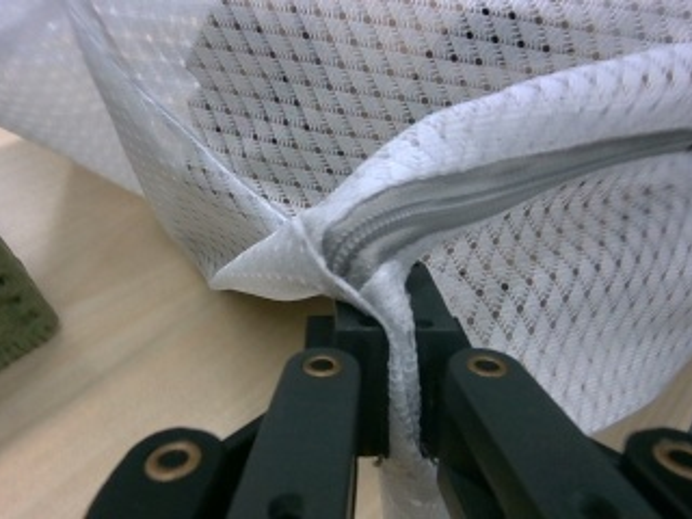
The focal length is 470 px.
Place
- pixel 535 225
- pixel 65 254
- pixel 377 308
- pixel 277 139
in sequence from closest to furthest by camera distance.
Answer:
pixel 377 308
pixel 535 225
pixel 277 139
pixel 65 254

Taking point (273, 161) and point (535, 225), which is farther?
point (273, 161)

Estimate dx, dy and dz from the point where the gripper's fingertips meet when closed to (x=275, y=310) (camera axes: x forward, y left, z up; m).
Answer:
(0.119, 0.042, -0.018)

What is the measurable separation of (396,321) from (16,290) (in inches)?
6.78

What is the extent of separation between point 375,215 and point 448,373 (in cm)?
3.5

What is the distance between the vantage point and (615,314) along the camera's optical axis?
0.15 meters

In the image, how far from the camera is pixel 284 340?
0.729 feet

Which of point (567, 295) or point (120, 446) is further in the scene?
point (120, 446)

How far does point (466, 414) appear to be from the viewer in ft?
0.20

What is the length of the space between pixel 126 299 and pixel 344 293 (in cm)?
17.9

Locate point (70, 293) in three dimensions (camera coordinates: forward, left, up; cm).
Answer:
(22.9, 13.7, -1.7)

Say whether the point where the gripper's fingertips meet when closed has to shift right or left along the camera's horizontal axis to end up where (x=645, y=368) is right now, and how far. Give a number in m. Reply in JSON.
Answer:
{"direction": "right", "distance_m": 0.097}

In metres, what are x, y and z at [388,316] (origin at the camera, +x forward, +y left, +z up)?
(0.083, -0.007, -0.010)

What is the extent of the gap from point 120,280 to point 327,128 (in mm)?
142

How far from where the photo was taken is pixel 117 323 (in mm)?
220

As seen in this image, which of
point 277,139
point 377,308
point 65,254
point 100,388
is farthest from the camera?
point 65,254

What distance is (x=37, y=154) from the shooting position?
295mm

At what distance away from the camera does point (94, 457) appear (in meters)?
0.18

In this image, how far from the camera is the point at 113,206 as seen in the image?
10.67 inches

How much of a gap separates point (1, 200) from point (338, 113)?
0.734ft

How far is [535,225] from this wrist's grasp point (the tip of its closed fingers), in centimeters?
5.3

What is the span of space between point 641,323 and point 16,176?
0.33 m

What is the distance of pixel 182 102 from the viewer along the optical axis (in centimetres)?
16.3

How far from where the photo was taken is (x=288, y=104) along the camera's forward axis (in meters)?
0.16

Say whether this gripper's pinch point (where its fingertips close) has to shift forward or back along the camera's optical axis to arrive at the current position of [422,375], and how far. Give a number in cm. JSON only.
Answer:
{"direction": "back", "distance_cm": 3.3}

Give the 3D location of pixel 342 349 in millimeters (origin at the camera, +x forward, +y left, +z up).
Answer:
(81, 1, -16)

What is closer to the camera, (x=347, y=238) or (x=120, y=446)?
(x=347, y=238)
